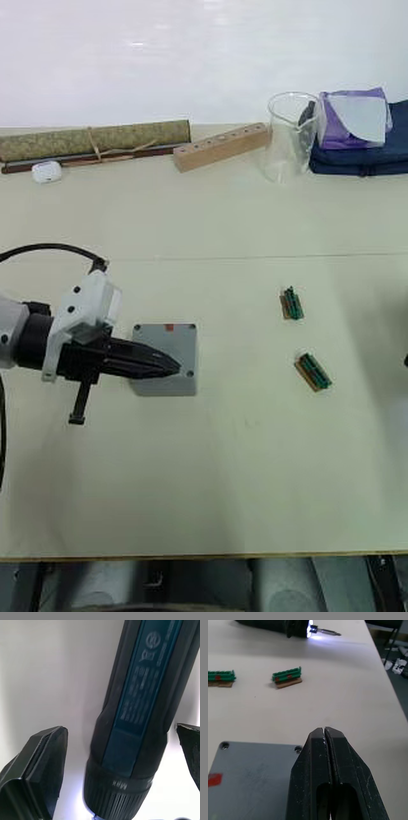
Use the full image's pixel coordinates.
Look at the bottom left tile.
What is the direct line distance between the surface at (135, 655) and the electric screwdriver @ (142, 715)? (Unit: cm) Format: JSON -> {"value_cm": 2.7}
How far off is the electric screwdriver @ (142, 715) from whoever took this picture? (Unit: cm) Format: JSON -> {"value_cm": 7.4}
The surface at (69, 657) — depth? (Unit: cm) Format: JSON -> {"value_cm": 9.8}
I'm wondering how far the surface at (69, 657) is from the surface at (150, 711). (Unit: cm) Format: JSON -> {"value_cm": 5.9}
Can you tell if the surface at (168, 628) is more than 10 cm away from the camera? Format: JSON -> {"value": false}
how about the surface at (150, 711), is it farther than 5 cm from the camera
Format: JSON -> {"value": true}
